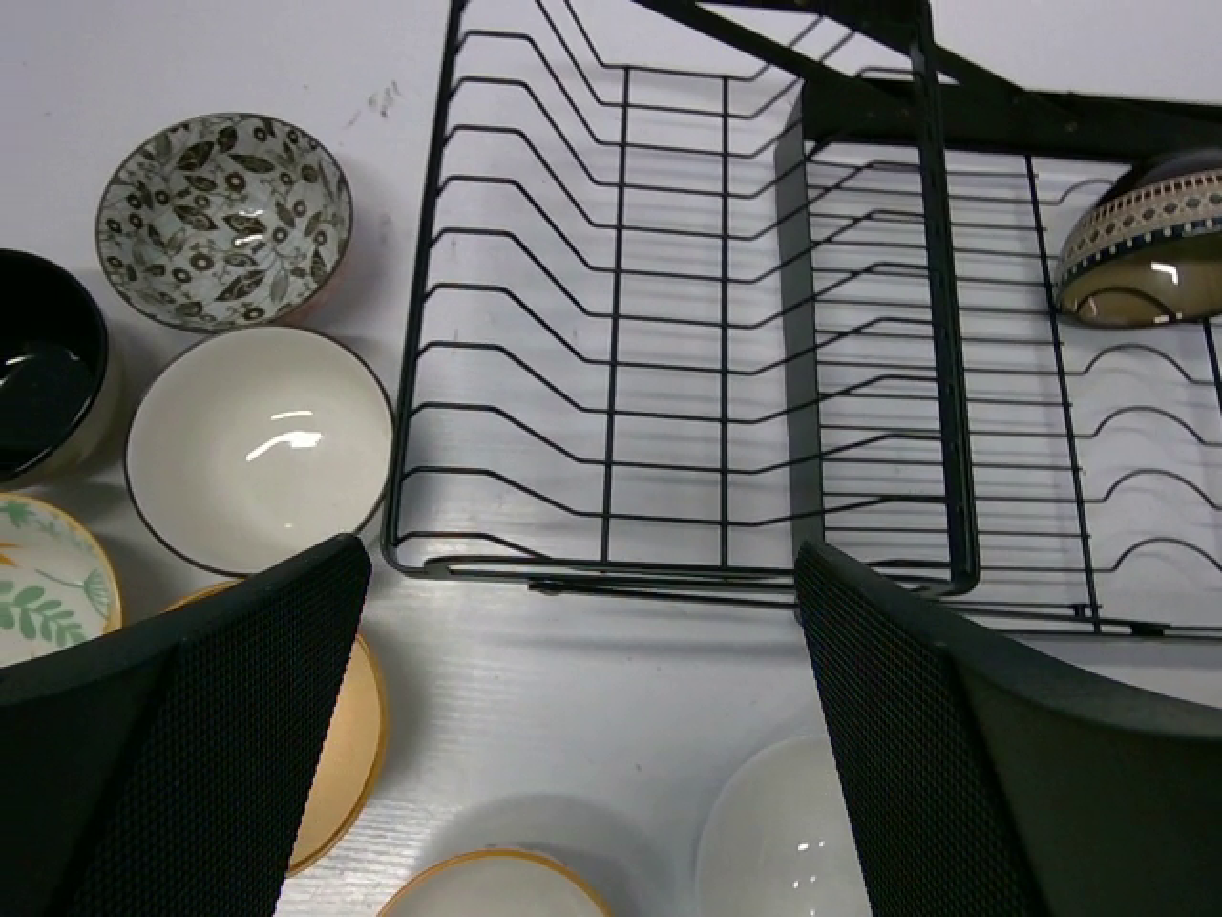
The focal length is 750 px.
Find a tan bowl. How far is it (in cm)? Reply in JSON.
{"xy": [354, 749], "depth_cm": 32.7}
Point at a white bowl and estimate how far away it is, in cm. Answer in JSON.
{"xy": [260, 434], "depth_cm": 37.3}
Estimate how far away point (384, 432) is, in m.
0.380
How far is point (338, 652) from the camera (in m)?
0.135
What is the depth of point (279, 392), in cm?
36.1
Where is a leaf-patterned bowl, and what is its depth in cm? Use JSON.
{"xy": [226, 211], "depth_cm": 39.5}
